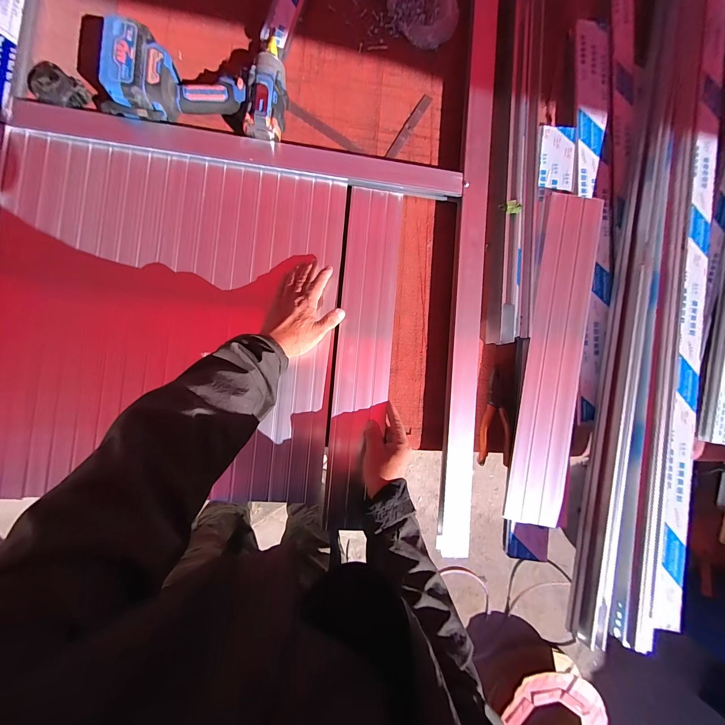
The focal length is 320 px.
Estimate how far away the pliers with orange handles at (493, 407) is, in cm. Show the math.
Endpoints: (492, 367), (483, 465)
Actual span ≈ 17.6 cm
Span in pixels = √((492 − 483)² + (465 − 367)²) = 98 px
Distance = focal length × actual span / span in pixels = 320 × 17.6 / 98 = 57.5 cm
